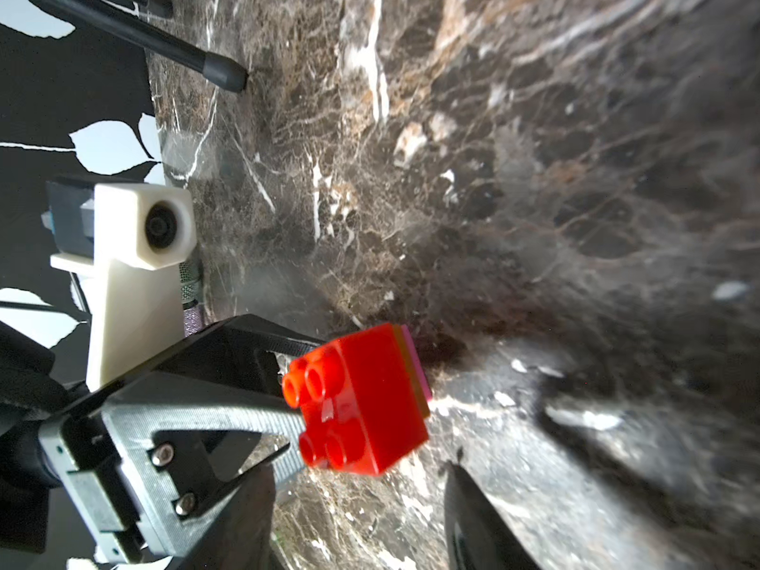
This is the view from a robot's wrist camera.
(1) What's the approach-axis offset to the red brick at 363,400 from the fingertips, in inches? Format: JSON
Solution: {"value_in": 0.4}
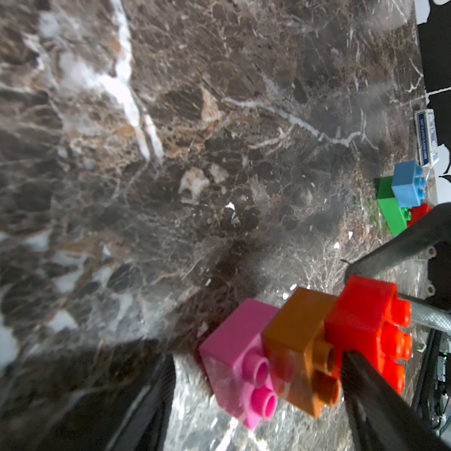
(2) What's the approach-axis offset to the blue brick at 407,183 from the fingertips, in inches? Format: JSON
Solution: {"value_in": 7.0}
